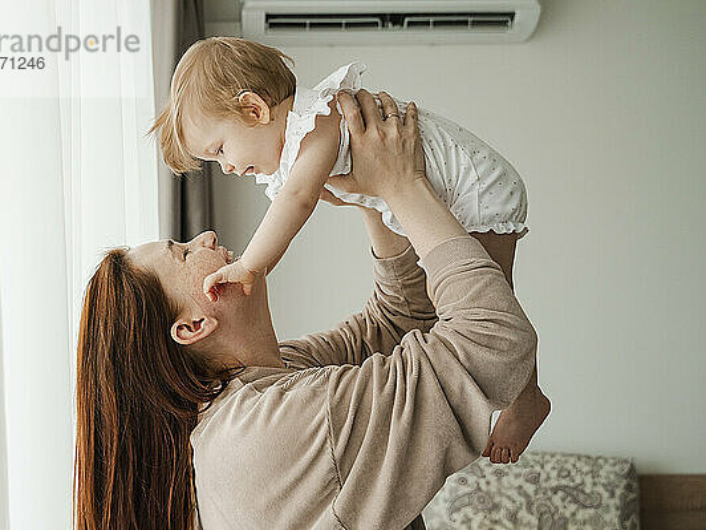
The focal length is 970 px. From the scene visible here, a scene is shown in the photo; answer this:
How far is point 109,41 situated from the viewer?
83.5 inches

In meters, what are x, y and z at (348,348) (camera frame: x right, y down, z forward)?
(-0.01, 0.14, 1.64)

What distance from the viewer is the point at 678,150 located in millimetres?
3396

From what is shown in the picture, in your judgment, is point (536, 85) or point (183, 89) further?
point (536, 85)

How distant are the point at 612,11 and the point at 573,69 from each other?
0.24m

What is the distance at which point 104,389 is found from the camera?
125 centimetres

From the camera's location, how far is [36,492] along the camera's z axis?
151 cm

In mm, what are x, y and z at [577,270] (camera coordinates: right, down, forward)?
(782, 18, 3376)

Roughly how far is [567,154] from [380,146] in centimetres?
218

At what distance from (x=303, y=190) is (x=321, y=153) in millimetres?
58

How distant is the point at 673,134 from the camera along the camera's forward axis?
3396 millimetres

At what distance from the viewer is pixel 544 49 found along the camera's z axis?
336 centimetres

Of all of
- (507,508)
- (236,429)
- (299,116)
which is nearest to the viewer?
(236,429)

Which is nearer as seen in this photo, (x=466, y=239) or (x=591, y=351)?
(x=466, y=239)

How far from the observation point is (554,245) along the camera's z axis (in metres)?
3.37

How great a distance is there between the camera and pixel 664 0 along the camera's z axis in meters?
3.38

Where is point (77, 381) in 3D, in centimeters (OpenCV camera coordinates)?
(-36, 15, 127)

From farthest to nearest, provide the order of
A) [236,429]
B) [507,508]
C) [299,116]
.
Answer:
[507,508] > [299,116] > [236,429]

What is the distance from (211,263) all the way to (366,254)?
6.67ft

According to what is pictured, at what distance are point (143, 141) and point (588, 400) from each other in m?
1.84

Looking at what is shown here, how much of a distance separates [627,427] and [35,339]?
2.44 m

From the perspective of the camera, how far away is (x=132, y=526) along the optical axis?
1266mm

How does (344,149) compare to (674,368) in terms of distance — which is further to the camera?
(674,368)
